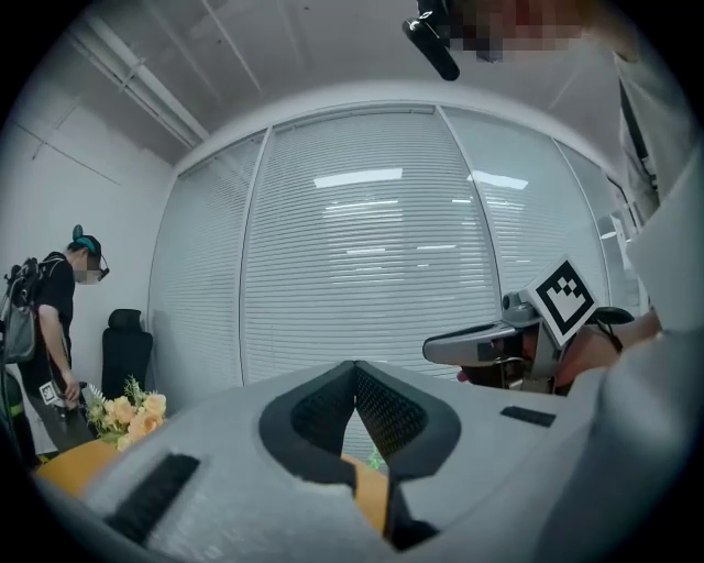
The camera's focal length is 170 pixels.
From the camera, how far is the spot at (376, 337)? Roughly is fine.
Approx. 583 mm
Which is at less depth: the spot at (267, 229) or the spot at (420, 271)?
The spot at (420, 271)
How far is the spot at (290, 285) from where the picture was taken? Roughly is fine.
Approx. 657 mm
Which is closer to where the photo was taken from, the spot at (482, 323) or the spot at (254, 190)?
The spot at (482, 323)
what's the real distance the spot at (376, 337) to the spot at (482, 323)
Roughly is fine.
Approx. 410 mm
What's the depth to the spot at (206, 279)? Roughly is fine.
Approx. 721 mm
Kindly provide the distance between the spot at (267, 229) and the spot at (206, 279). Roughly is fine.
Approx. 456 mm
